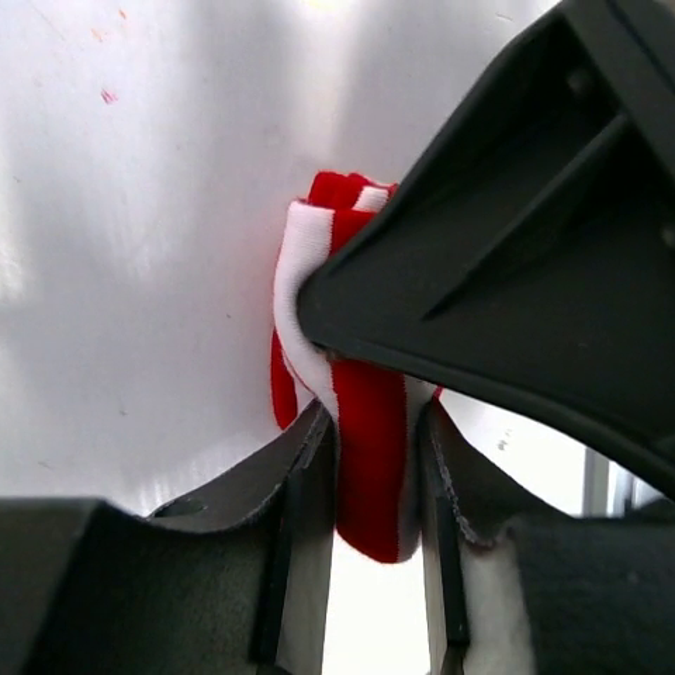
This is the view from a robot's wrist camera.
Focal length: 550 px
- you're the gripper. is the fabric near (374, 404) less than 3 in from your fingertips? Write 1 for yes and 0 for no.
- 1
